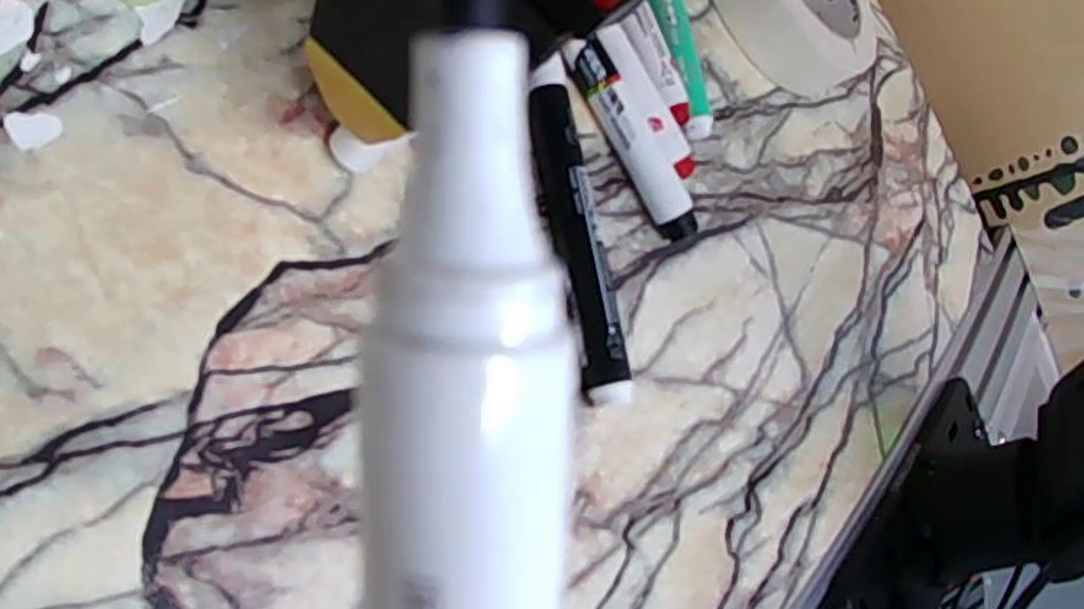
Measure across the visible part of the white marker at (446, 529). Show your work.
Real span ~ 1.3 cm
Opposite edges: (365, 529), (567, 529)
Span in pixels = 567 - 365 = 202 px
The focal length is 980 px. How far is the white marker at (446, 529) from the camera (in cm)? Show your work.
Distance = focal length * real span / span in pixels = 980 * 1.3 / 202 = 6.3 cm
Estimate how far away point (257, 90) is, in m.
0.275
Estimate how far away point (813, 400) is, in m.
0.401
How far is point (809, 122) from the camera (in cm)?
47.4
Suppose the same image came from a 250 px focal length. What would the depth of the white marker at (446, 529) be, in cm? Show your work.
Distance = focal length * real span / span in pixels = 250 * 1.3 / 202 = 1.6 cm
